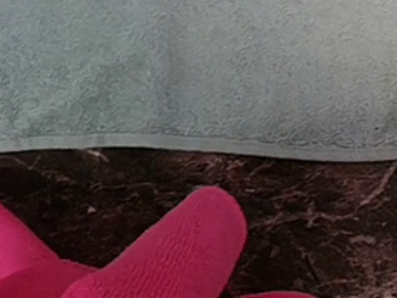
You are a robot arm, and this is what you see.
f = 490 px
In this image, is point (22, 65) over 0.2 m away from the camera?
Yes
